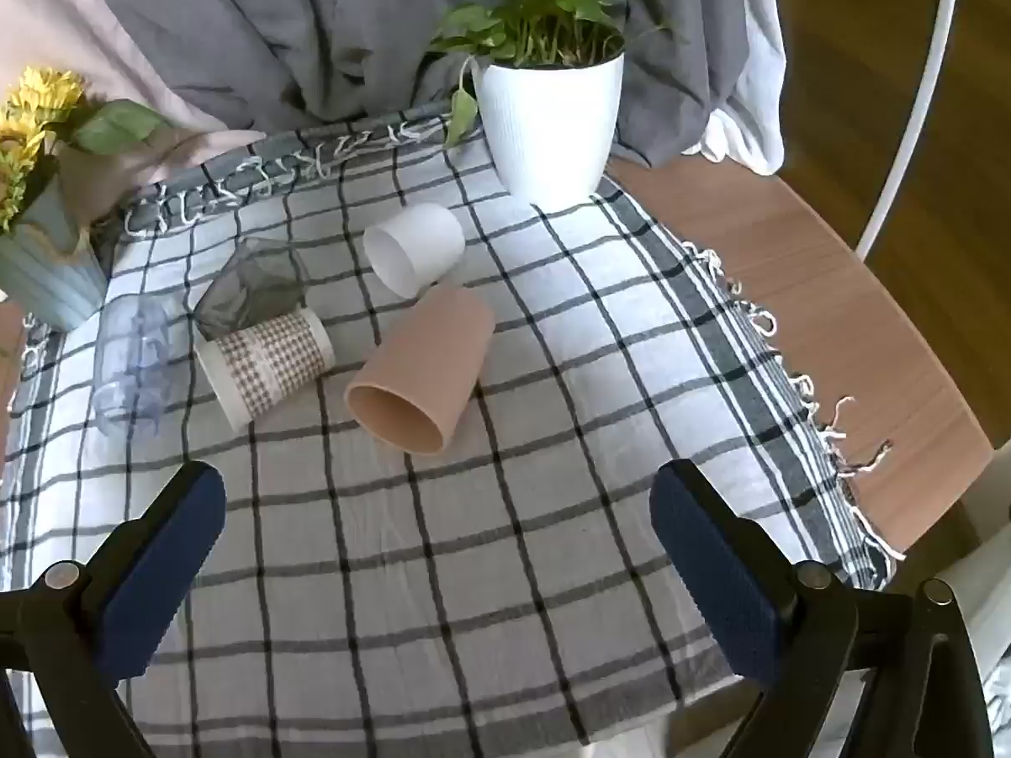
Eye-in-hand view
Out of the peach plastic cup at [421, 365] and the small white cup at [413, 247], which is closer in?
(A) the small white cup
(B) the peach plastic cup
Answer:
(B) the peach plastic cup
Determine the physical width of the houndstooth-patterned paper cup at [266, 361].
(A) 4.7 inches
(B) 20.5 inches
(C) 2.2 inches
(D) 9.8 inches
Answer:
(C) 2.2 inches
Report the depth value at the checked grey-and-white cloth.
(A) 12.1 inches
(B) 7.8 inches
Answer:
(A) 12.1 inches
